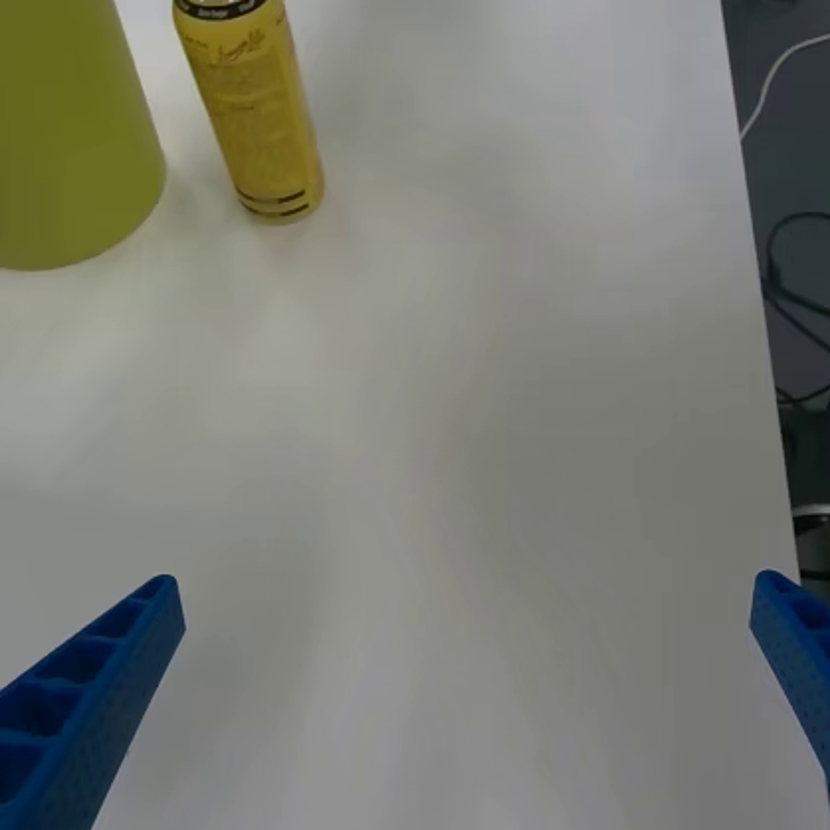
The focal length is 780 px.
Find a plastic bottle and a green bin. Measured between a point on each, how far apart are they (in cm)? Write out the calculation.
Plastic bottle: at (248, 64), depth ~ 44.4 cm
Green bin: at (62, 74), depth ~ 44.0 cm
Difference in the image plane ~ 10.6 cm
Depth difference = 44.4 - 44.0 = 0.4 cm
Distance = sqrt(difference in the image plane**2 + depth difference**2) = sqrt(10.6**2 + 0.4**2) = 10.6 cm
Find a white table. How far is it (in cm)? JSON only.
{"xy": [478, 391], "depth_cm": 47.9}
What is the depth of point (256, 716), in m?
0.39
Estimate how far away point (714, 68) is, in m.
0.63
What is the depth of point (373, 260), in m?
0.53
